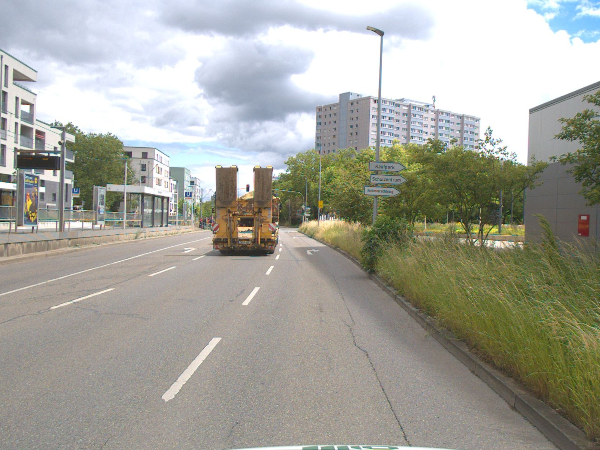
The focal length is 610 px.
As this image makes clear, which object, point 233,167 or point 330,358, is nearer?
point 330,358

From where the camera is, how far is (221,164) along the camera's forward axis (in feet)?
80.0

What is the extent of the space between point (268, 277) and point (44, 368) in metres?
10.3

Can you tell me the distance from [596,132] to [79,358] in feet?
25.6

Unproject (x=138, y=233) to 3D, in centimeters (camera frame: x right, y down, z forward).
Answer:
(-1032, 52, 3903)

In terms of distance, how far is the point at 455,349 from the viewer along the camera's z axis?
722 centimetres

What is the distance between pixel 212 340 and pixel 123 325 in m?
1.78

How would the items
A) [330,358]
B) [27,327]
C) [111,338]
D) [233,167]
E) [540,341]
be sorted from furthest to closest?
[233,167]
[27,327]
[111,338]
[330,358]
[540,341]

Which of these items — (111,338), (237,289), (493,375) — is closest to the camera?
(493,375)

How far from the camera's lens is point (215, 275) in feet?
55.3

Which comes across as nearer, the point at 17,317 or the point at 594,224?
the point at 17,317

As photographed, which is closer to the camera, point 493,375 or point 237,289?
point 493,375

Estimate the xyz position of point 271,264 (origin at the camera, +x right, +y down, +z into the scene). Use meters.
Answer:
(-0.97, 1.28, 20.39)

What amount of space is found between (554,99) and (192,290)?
1705 centimetres

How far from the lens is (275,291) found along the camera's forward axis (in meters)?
13.4

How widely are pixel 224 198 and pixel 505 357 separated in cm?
1890

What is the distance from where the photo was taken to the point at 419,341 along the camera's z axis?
786 cm

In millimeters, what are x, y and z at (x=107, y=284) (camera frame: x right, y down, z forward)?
(-4457, 1310, 14201)

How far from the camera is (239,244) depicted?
24.2 m

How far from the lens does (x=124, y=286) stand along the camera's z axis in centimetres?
1389

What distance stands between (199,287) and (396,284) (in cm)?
447

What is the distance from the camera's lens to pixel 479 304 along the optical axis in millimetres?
6782

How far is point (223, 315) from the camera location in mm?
9902
